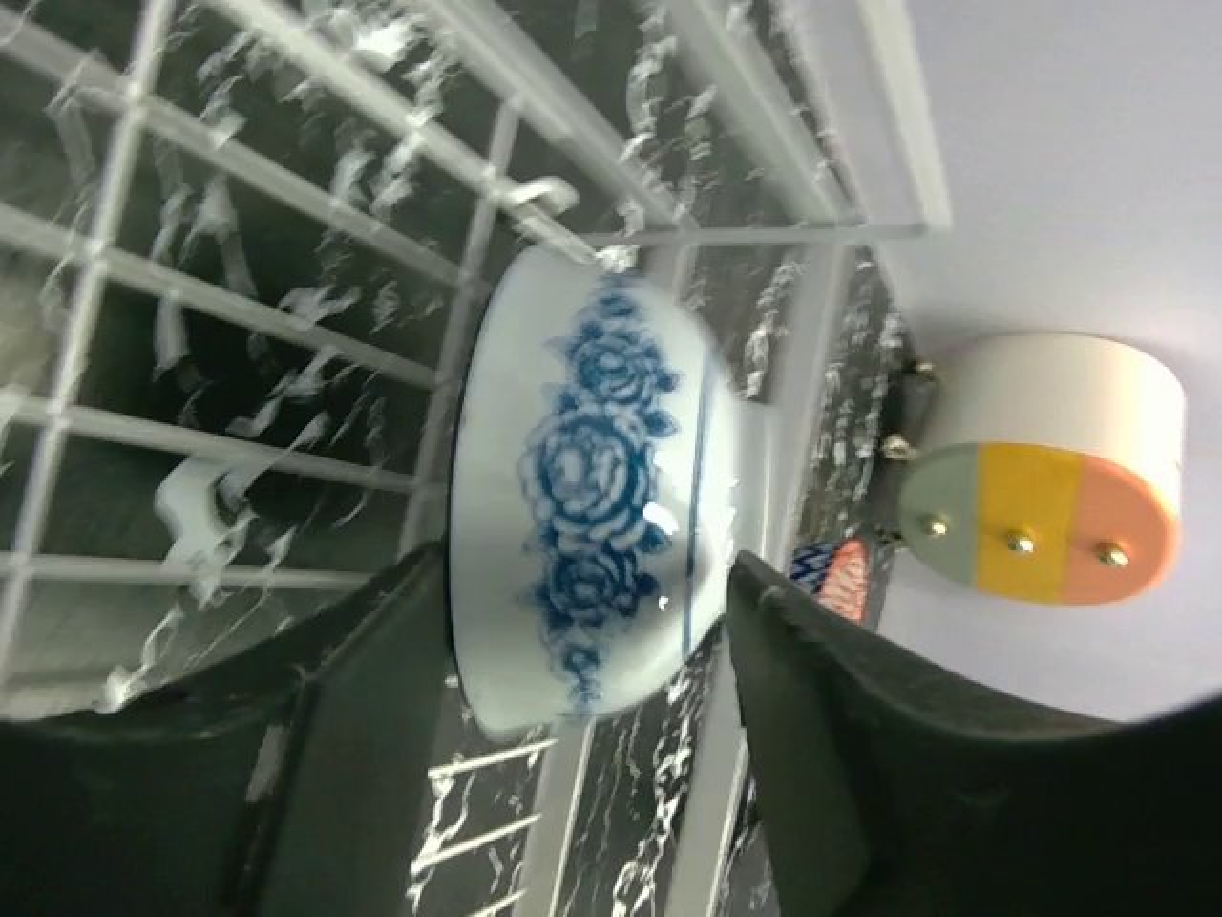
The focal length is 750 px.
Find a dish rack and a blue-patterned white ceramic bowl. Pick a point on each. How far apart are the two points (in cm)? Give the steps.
Dish rack: pixel (346, 58), depth ~ 20.4 cm
Blue-patterned white ceramic bowl: pixel (604, 501), depth ~ 12.7 cm
Difference across the image ~ 13.7 cm
Depth difference = 20.4 - 12.7 = 7.7 cm
Total distance = sqrt(difference across the image**2 + depth difference**2) = sqrt(13.7**2 + 7.7**2) = 15.7 cm
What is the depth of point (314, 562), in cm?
22.1
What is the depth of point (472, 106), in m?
0.245
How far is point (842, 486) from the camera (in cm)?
66.6
